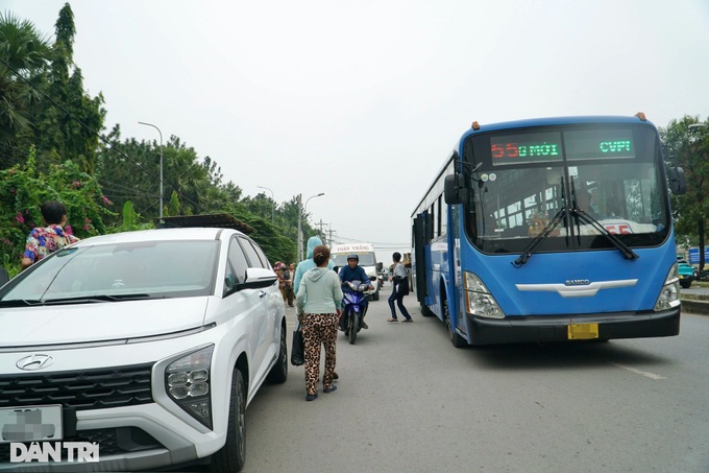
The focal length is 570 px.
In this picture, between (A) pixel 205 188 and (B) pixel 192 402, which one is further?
(A) pixel 205 188

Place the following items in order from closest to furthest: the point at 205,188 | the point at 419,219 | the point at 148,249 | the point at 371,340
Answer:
the point at 148,249 → the point at 371,340 → the point at 419,219 → the point at 205,188

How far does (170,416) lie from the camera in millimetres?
3104

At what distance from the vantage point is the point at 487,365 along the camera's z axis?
24.2ft

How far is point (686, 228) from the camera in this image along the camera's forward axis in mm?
32250

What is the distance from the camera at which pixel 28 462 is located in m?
2.95

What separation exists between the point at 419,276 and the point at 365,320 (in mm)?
2111

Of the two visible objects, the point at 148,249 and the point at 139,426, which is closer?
the point at 139,426

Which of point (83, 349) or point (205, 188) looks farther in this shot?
point (205, 188)

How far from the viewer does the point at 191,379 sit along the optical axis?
10.5 feet

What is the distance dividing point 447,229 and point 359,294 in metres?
2.51

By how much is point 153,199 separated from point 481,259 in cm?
4749

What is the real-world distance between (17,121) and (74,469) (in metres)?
17.4

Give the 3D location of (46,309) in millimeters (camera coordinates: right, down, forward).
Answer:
(-1971, 467, 3652)

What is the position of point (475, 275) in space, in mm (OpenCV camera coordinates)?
(1477, 469, 6945)

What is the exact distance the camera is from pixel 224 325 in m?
3.78

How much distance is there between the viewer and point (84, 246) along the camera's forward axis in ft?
15.8

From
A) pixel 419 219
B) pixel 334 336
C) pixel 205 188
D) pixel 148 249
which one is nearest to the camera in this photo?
pixel 148 249

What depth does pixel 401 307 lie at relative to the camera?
14.2m

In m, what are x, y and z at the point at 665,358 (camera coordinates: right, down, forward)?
(4.01, 1.57, 7.35)

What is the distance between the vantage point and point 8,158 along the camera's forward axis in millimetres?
20547

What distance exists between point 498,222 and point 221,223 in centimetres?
1398

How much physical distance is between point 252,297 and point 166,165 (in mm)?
47308
